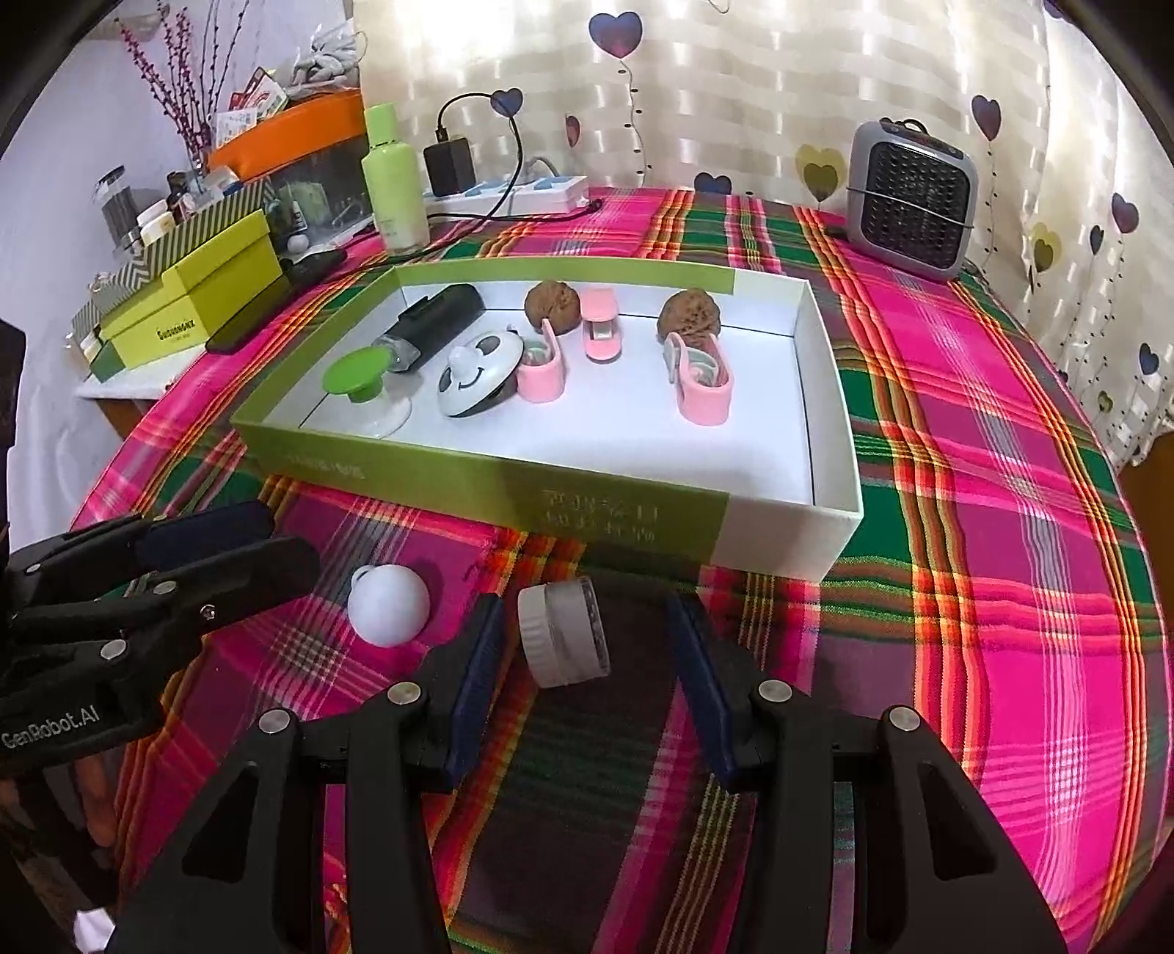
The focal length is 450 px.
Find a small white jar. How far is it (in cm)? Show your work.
Position in the image: (560, 630)
Opposite edges: (521, 642), (602, 625)
Size in the image = √((602 − 521)² + (642 − 625)²) = 83 px
Physical size ≈ 2.0 cm
Depth = focal length × physical size ÷ size in the image = 450 × 2.0 ÷ 83 = 10.8 cm
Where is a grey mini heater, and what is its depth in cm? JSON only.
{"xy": [914, 201], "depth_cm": 23.6}
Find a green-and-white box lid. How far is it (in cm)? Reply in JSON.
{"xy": [469, 487], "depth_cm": 13.7}
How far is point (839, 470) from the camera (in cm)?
12.3
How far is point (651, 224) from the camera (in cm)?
34.4
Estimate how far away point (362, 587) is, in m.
0.116
